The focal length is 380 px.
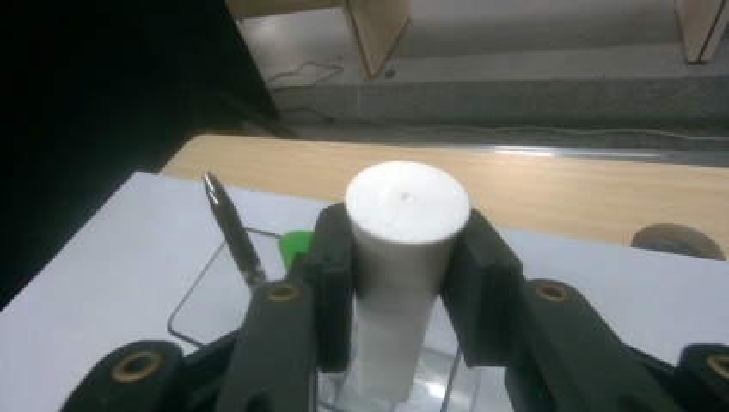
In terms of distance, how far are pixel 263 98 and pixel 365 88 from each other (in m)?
0.49

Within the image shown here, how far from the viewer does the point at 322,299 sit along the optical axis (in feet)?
0.24

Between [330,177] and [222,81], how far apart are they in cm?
110.6

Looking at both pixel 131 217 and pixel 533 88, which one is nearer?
pixel 131 217

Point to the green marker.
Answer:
(294,246)

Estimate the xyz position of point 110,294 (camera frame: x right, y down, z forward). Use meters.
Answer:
(-0.233, 0.081, 0.341)

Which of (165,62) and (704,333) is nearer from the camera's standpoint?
(704,333)

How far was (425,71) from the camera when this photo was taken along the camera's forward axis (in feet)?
5.38

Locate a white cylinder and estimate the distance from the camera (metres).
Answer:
[406,206], 0.084 metres

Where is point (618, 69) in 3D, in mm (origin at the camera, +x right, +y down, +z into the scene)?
(912, -492, 1332)

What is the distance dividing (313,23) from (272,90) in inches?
27.30

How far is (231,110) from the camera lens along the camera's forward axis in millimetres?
1374

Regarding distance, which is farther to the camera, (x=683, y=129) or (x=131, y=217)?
(x=683, y=129)

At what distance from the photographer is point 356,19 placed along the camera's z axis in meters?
1.54

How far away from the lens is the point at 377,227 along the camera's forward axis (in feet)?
0.26

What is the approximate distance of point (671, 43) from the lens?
4.401 ft

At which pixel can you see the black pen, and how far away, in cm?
[232,227], 18.8 cm

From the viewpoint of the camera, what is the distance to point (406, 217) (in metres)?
0.08

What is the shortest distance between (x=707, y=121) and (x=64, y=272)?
161.0 cm

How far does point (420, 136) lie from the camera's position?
4.839 feet
